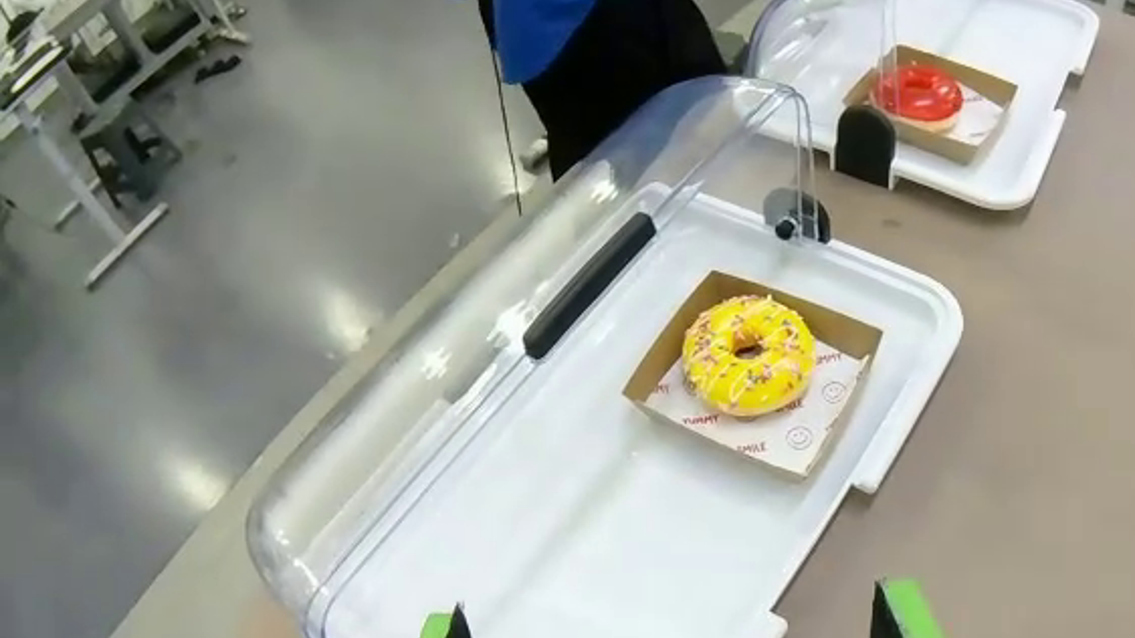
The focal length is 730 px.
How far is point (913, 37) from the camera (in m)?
0.737
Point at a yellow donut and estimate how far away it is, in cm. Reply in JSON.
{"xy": [752, 348], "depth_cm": 51.5}
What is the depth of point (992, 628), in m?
0.404
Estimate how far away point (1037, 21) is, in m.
0.734
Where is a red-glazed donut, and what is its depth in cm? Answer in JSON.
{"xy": [921, 95], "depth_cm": 63.2}
